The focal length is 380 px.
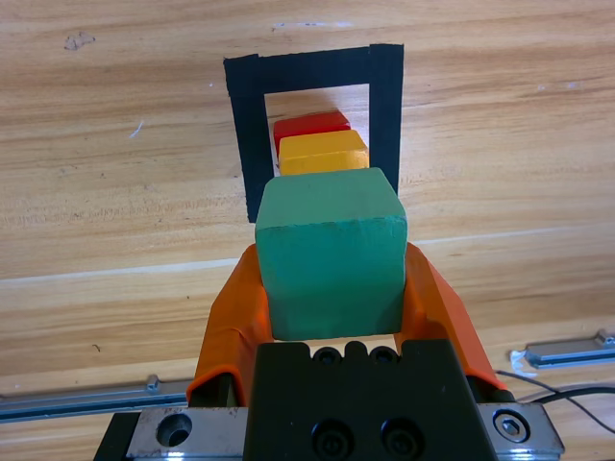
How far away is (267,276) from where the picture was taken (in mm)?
105

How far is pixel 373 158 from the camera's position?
243 mm

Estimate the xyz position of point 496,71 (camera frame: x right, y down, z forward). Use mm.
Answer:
(113, -97, 223)

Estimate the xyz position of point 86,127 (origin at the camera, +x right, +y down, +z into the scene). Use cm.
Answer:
(-13.2, -6.4, 22.4)

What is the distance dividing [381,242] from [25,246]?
26.5 cm

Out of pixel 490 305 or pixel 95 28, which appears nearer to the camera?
pixel 95 28

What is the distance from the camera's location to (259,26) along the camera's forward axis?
0.674ft

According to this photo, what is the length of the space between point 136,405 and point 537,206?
35.1cm

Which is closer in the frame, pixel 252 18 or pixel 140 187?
pixel 252 18

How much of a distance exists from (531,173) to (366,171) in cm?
18.8

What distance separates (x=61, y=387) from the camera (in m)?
0.319

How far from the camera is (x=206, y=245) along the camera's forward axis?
0.265 m

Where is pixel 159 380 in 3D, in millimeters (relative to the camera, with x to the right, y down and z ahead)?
(-126, 126, 321)

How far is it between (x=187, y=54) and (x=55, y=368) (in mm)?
273

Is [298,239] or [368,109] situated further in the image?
[368,109]

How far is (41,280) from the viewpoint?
27.1 cm

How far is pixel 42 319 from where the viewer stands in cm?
28.6

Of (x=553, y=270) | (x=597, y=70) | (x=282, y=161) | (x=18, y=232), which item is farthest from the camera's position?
(x=553, y=270)

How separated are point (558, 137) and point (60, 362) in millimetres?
408

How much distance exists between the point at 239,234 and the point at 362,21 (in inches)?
5.98

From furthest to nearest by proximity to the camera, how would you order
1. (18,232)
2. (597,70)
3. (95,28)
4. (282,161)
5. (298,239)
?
(18,232) > (597,70) > (95,28) > (282,161) > (298,239)

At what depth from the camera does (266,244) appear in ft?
0.326

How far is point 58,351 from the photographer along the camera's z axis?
11.85 inches
